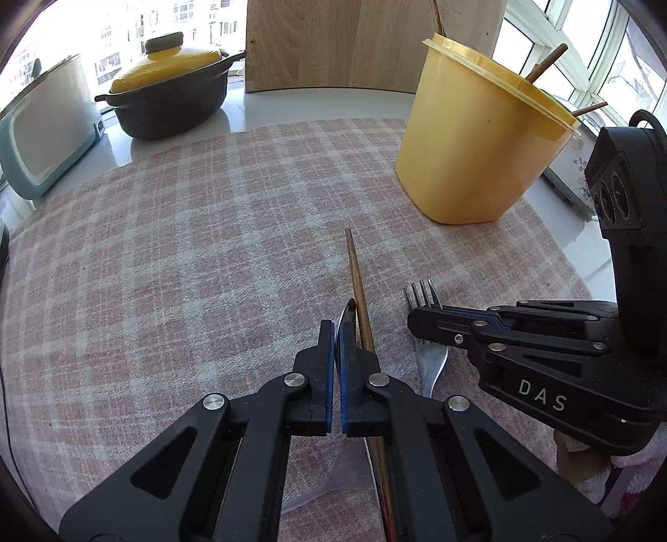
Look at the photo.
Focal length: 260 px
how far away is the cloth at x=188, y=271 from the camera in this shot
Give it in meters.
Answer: 0.151 meters or so.
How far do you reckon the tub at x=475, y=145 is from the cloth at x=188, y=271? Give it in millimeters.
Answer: Best guess: 207 millimeters.
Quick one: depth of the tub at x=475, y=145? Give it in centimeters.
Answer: I'd estimate 13.7 centimeters.
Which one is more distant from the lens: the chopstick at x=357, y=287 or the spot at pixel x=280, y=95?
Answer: That's the spot at pixel x=280, y=95.
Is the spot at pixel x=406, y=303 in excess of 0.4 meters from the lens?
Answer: nope
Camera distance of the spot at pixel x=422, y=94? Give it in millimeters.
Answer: I'd say 156 millimeters.
